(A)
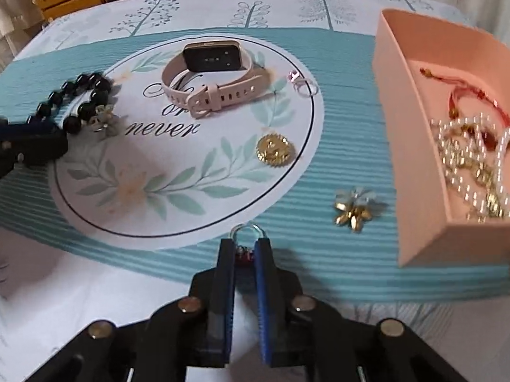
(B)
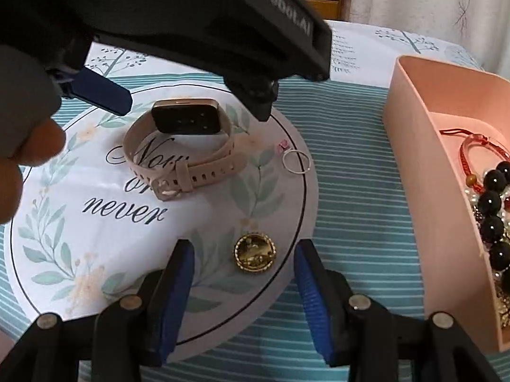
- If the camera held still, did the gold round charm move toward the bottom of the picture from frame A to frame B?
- Yes.
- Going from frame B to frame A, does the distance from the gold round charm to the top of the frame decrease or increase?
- Decrease.
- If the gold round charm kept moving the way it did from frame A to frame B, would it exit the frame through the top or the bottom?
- The bottom.
